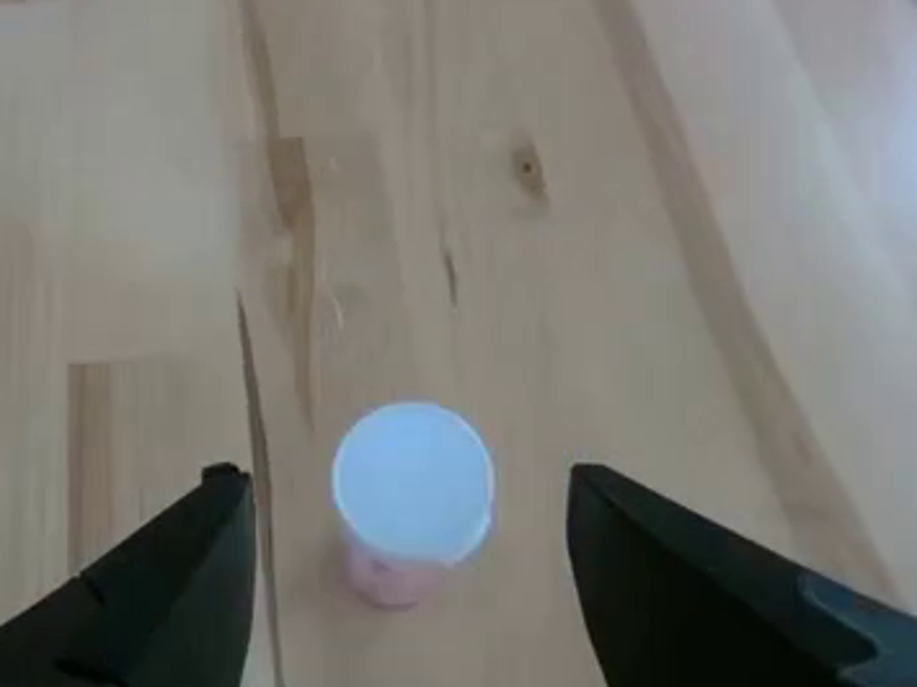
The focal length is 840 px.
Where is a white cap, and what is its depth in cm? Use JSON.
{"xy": [412, 461], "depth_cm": 13.5}
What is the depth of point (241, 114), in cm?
24.2
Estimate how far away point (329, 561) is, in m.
0.189
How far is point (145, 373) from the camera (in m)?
0.208
